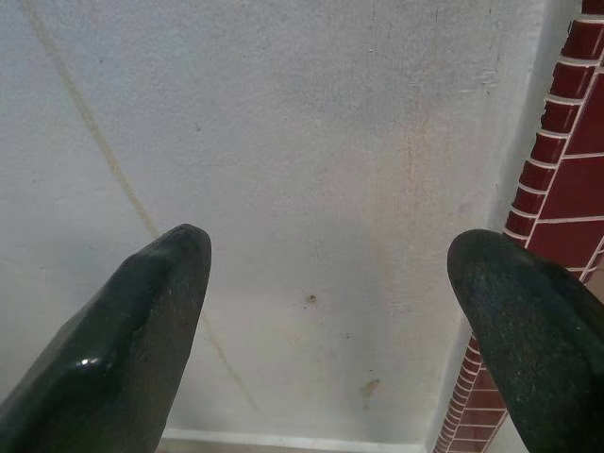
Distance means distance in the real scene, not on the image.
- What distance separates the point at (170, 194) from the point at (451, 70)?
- ~22.6 cm
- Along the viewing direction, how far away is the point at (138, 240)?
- ~35.6 cm
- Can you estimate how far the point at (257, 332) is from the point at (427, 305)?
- ~19.1 cm
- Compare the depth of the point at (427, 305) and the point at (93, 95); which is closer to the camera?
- the point at (93, 95)
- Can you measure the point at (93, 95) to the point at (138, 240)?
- ~13.8 cm
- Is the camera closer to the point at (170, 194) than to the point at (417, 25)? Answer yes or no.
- no
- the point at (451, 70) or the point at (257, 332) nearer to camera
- the point at (451, 70)
